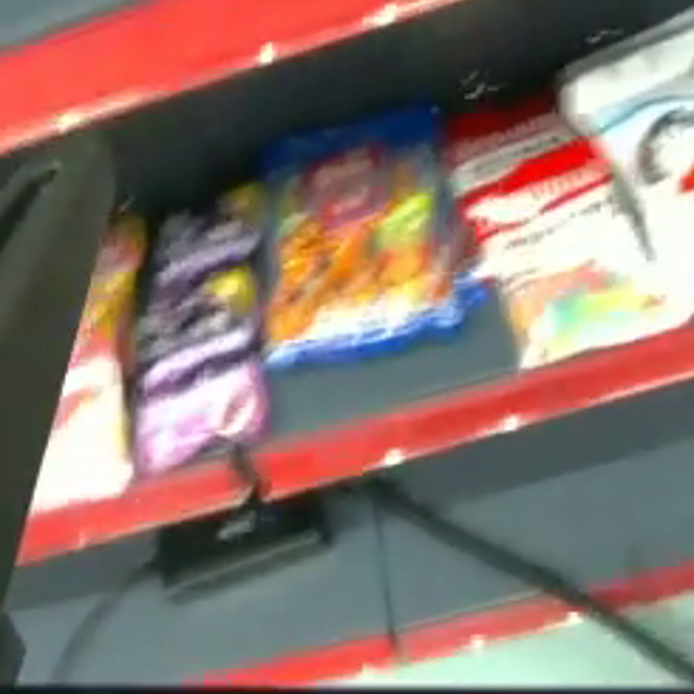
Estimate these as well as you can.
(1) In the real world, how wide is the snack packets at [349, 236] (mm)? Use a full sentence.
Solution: Side to side, the width of the snack packets at [349, 236] is about 162 mm.
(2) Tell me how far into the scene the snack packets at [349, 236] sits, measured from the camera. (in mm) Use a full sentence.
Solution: The distance from the camera to the snack packets at [349, 236] is 774 mm.
